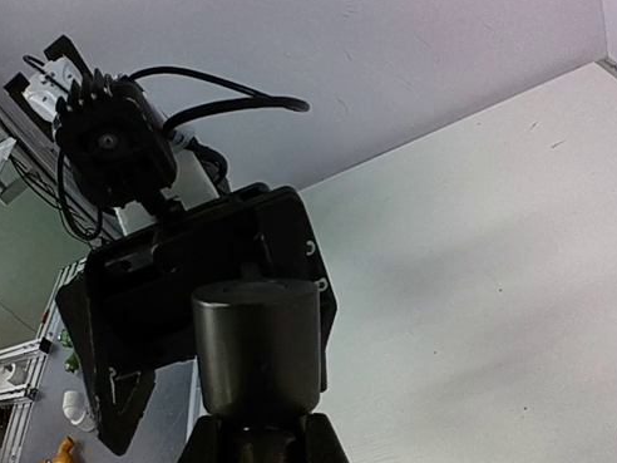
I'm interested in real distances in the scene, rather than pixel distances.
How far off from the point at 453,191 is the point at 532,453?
382mm

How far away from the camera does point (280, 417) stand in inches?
3.46

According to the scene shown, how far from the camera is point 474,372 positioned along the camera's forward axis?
42.9 centimetres

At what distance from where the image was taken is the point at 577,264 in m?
0.447

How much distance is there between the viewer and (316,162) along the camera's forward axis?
2.537 ft

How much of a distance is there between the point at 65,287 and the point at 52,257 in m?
1.549

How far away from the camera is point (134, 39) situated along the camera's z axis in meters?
0.586

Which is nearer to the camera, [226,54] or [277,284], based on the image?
[277,284]

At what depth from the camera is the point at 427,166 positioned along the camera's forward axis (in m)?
0.672

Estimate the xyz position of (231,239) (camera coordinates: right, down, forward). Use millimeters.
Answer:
(-35, 3, 192)

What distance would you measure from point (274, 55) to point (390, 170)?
266 millimetres

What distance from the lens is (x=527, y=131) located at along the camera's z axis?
24.33 inches

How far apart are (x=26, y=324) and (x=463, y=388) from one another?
77.33 inches

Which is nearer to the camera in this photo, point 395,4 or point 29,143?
point 395,4

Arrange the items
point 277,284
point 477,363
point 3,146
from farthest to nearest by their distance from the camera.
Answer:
point 3,146 > point 477,363 > point 277,284

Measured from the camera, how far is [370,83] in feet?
2.226

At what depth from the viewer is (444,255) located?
0.548 m

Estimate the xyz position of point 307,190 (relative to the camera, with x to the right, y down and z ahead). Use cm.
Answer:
(-0.1, -7.4, 77.7)

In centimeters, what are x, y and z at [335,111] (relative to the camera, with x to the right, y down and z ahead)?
(4.7, -20.1, 70.7)

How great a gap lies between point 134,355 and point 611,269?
0.491 m

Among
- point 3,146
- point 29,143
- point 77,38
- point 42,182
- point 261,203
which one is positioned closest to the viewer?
point 261,203

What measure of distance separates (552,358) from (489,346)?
0.239 ft
